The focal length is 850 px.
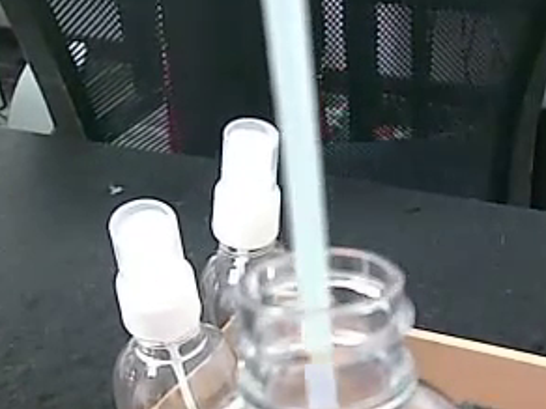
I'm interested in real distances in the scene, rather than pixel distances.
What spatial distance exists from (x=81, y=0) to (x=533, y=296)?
40.9 centimetres

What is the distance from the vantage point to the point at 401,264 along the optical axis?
0.418 meters

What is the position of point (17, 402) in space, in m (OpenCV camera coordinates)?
(-0.107, 0.084, 0.370)

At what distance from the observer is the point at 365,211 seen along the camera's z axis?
0.458 m

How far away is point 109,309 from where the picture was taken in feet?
1.360

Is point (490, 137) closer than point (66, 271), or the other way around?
point (66, 271)

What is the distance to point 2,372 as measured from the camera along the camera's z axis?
1.271 ft

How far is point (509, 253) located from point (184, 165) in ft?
0.675

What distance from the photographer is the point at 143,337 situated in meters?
0.220

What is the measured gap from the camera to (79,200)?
1.638 ft

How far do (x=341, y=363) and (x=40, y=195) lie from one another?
0.433 metres

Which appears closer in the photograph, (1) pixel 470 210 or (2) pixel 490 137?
(1) pixel 470 210

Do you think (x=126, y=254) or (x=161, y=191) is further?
(x=161, y=191)

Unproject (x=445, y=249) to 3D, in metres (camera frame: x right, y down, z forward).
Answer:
(0.087, 0.022, 0.423)

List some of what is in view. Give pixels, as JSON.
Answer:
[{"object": "mesh chair", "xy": [432, 10]}]

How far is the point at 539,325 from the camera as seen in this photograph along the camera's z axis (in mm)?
367

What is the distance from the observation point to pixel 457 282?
0.399 m

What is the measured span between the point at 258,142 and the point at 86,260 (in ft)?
0.727
